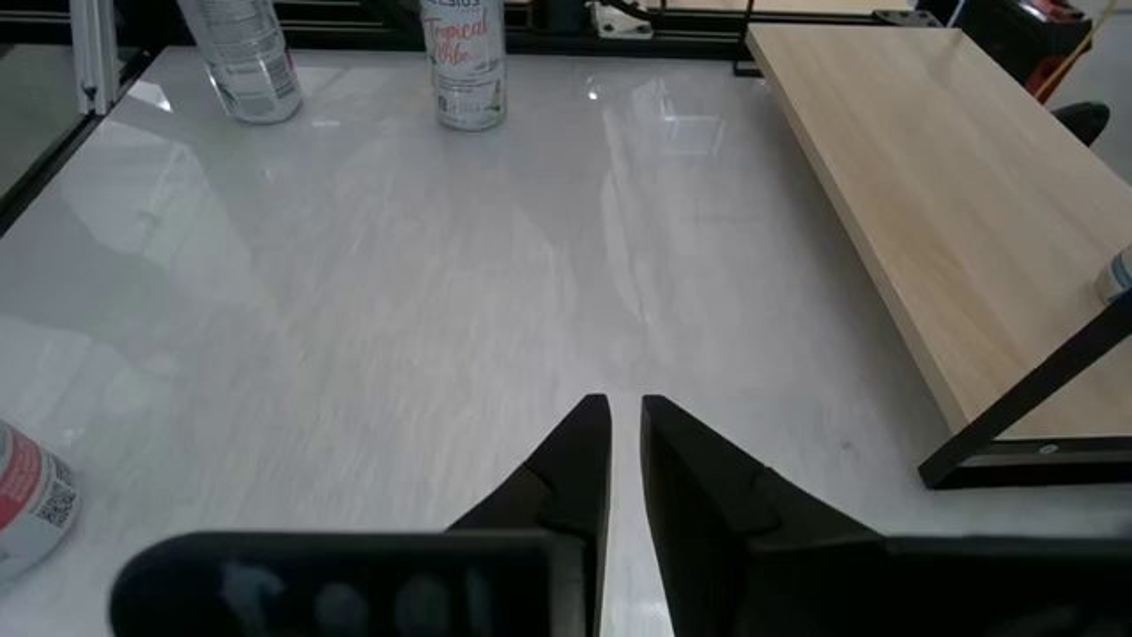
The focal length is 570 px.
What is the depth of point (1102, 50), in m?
2.51
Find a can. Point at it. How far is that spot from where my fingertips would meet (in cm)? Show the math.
Where the fingertips would meet: pixel (630, 420), depth ≈ 10.9 cm
Can: pixel (273, 99), depth ≈ 42.7 cm
Forward = object depth − fingertip depth = 42.7 − 10.9 = 31.8 cm
Right of the fingertips ≈ -23.7 cm
Down from the fingertips ≈ -18.6 cm
Distance = √(forward² + right² + down²) = √(31.8² + (-23.7)² + (-18.6)²) = 43.8 cm
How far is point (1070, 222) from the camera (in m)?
0.34
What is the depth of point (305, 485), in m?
0.26
